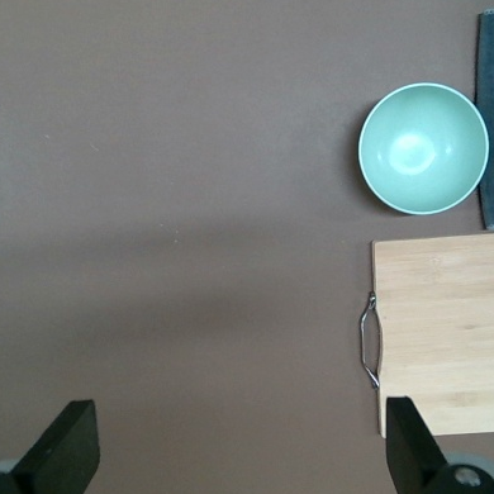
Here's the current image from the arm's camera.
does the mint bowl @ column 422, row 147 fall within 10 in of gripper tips no
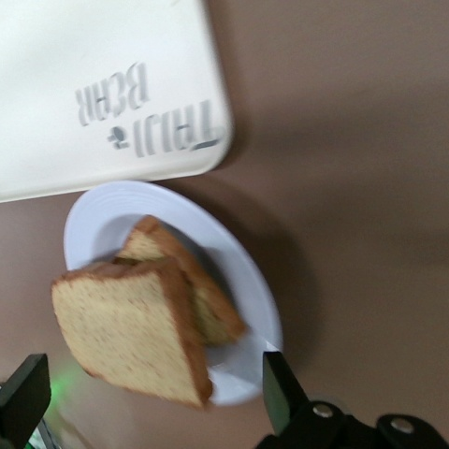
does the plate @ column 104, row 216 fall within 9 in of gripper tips yes
